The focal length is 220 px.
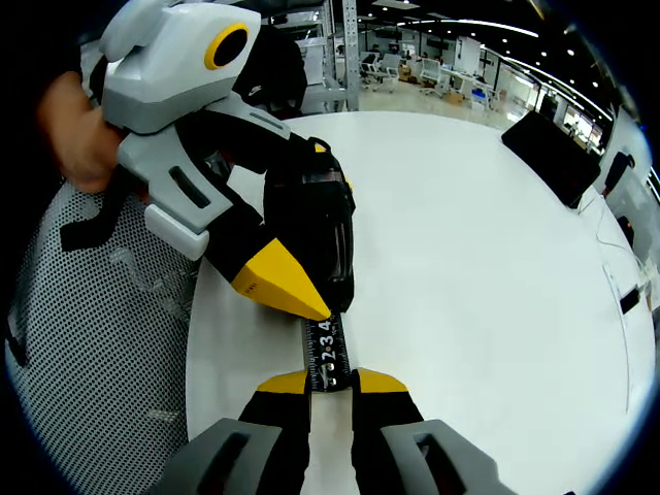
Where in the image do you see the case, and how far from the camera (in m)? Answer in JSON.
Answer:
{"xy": [308, 227], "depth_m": 0.097}

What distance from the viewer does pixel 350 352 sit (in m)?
0.13

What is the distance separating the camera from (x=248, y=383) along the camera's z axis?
0.397 feet

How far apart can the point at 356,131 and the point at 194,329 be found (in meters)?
0.35

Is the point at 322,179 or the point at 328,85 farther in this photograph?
the point at 328,85

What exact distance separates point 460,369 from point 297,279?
123mm

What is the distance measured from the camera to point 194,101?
76 millimetres

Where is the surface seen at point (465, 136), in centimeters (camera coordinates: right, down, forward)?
(26.5, -24.7, 32.2)

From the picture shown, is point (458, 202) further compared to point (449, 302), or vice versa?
point (458, 202)

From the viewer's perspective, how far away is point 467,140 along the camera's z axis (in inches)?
12.19

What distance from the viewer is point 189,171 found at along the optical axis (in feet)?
0.26

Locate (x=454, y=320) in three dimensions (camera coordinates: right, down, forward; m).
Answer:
(0.089, 0.043, 0.137)

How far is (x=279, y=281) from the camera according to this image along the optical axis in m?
0.09

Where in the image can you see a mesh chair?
[92, 339]

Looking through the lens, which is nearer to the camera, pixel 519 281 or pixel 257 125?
pixel 257 125

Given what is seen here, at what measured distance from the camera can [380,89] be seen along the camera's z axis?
223.6cm

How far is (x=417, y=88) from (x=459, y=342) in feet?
11.91

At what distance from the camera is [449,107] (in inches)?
83.40

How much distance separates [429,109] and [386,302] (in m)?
2.86
